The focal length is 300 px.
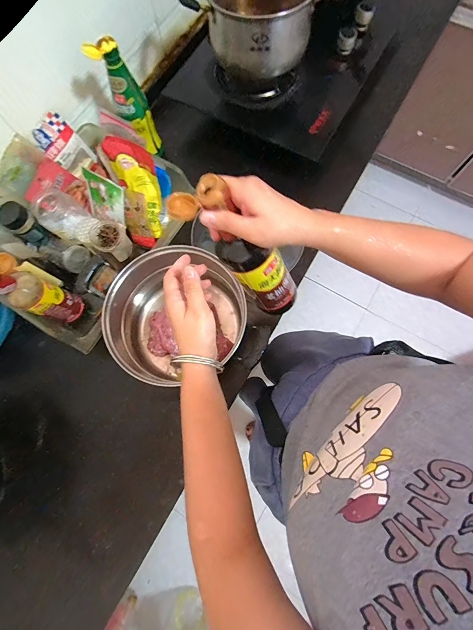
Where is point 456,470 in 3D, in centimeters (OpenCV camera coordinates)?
(15.2, 10.8, 20.4)

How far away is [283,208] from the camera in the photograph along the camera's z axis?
300 mm

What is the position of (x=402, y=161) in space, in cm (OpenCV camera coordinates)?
(87.6, -81.6, 156.3)

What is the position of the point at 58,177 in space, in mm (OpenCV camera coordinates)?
(-387, -300, 643)

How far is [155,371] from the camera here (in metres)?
0.61

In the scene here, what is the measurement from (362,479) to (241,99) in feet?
2.62

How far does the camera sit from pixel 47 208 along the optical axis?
636 millimetres

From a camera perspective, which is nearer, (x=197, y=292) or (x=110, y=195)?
(x=197, y=292)

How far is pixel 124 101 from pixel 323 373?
2.136 feet

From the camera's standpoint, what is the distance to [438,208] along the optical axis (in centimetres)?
162.7

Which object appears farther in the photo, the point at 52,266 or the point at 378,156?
the point at 378,156

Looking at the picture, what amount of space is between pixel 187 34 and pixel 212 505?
3.553 ft

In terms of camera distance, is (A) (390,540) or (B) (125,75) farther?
(B) (125,75)

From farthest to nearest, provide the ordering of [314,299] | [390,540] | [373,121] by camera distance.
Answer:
[314,299]
[373,121]
[390,540]

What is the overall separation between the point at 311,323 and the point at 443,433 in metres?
1.25

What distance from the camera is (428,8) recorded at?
103.5cm

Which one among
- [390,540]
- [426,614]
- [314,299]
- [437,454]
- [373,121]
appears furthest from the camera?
[314,299]

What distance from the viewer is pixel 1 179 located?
1.860 ft

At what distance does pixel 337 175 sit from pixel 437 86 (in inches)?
38.27

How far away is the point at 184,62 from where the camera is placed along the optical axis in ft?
2.19

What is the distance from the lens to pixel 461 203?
5.154ft

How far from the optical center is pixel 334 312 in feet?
4.64

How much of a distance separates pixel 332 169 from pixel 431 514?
0.75 m
